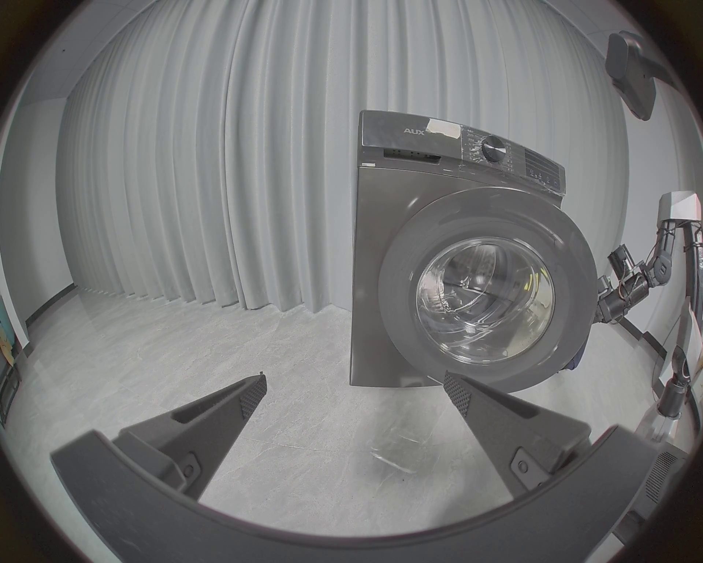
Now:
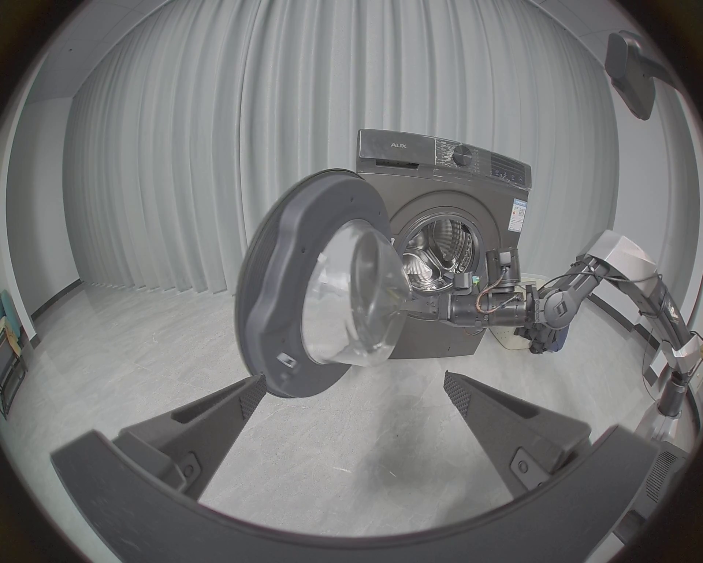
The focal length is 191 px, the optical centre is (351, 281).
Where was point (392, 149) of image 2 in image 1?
[406, 136]
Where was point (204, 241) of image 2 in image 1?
[190, 248]
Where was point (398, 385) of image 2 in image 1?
[404, 420]
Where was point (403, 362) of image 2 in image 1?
[410, 390]
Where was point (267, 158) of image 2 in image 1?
[256, 154]
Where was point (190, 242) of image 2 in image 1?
[176, 248]
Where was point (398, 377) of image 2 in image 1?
[404, 410]
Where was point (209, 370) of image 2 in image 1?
[193, 396]
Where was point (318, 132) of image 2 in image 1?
[313, 124]
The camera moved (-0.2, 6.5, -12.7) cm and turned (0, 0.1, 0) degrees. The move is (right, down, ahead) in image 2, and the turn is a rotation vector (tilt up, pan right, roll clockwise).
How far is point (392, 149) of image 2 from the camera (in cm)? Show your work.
Match in image 1: (406, 136)
Lens distortion: too large to triangulate
Depth ≈ 44.0 cm
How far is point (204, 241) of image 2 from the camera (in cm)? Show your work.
Match in image 1: (190, 248)
Lens distortion: too large to triangulate
Depth ≈ 105.1 cm
